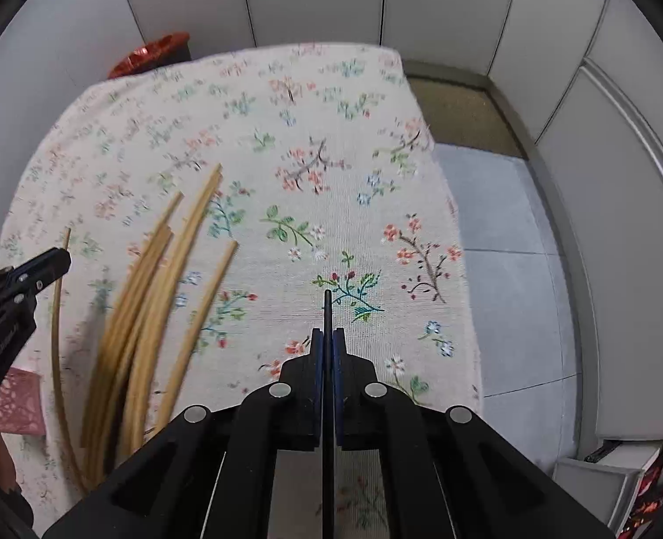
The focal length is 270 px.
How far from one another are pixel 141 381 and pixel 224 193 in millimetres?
149

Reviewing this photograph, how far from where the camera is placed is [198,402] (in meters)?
0.136

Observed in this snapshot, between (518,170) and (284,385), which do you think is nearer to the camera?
(284,385)

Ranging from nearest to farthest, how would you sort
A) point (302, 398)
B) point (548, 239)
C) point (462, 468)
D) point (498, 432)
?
point (462, 468) → point (302, 398) → point (498, 432) → point (548, 239)

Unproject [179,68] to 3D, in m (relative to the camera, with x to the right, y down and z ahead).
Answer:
(-0.229, -0.306, 0.277)

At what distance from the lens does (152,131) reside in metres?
0.226

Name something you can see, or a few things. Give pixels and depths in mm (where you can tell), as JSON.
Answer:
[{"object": "grey floor", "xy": [514, 283], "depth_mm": 481}, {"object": "thin black chopstick", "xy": [327, 309], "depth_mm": 146}, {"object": "pink cloth", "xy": [17, 406]}]

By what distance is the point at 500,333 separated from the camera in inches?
17.55

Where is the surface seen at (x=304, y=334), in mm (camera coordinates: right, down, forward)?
(-15, 37, 151)

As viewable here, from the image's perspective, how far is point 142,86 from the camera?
0.897ft

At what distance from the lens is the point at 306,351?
14.7 cm

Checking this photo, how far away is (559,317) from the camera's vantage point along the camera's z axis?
1.463ft

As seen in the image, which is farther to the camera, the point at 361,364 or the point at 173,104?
the point at 173,104

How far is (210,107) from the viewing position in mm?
231

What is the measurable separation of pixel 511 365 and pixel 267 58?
0.650 m

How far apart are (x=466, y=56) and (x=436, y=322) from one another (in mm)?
969

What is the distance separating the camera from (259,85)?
23.9 cm

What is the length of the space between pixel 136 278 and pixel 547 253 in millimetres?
752
